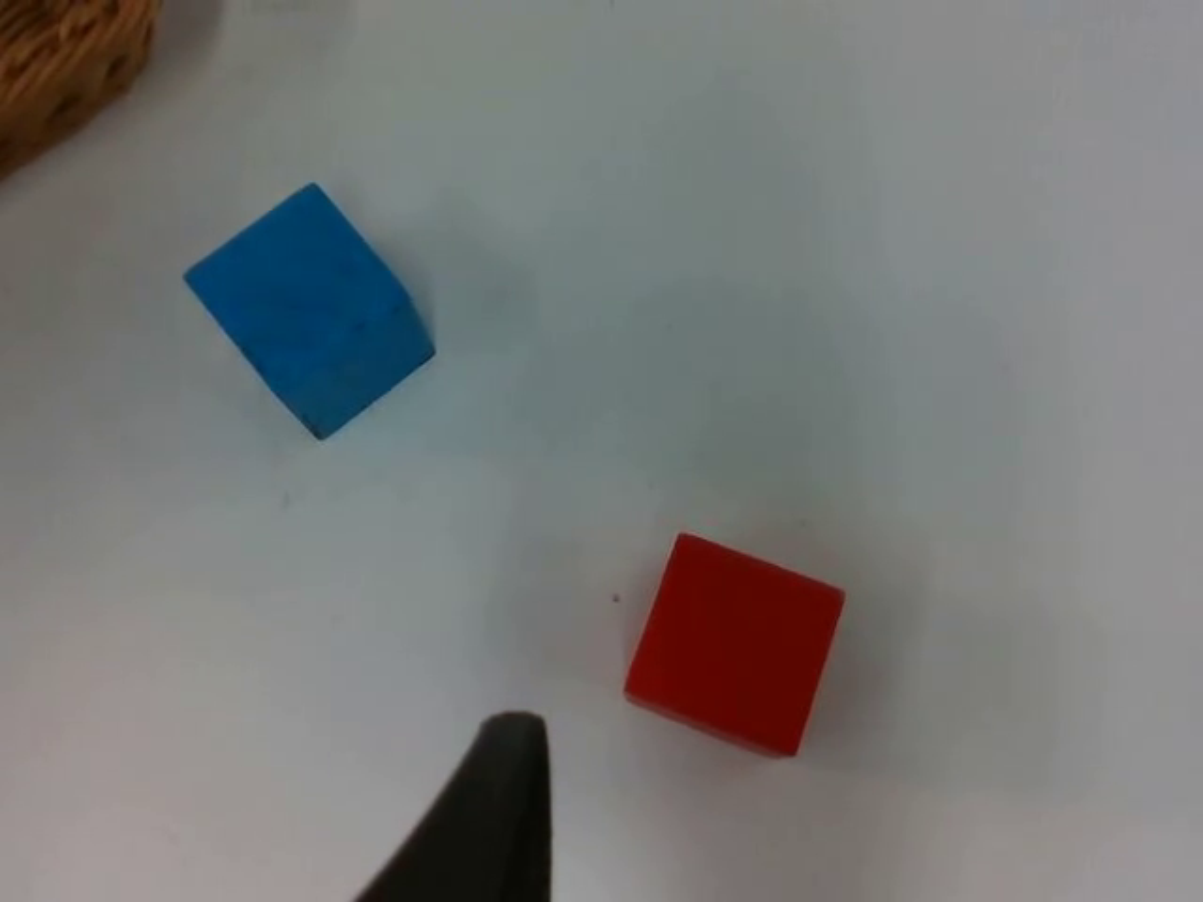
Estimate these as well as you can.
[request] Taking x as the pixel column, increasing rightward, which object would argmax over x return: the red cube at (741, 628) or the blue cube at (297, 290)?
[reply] the red cube
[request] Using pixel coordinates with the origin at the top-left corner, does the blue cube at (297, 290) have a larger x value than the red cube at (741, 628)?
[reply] no
